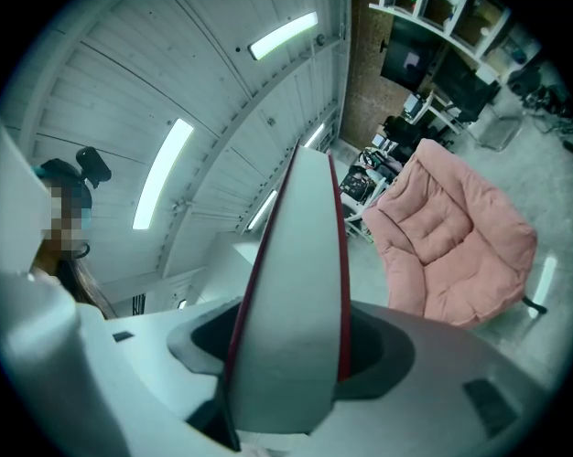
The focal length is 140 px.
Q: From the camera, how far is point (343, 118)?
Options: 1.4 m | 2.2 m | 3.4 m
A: 3.4 m
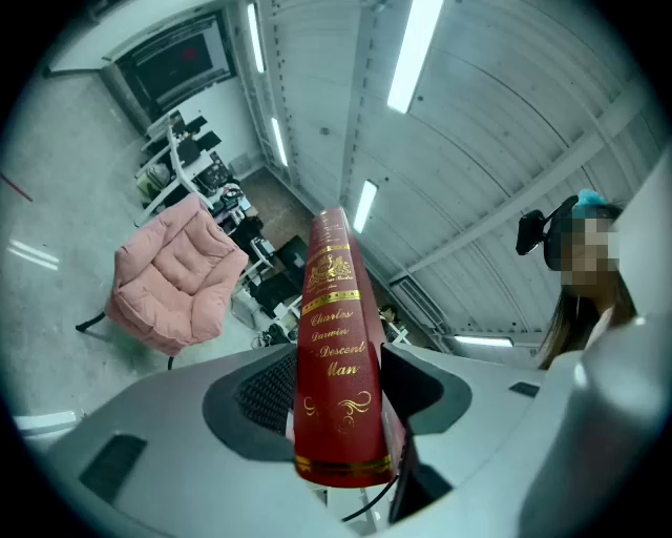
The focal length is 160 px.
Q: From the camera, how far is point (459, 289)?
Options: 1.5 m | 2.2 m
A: 2.2 m
